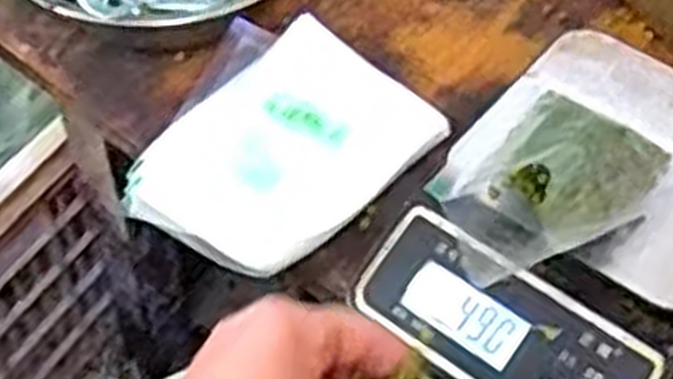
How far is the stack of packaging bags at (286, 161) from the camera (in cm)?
59.3
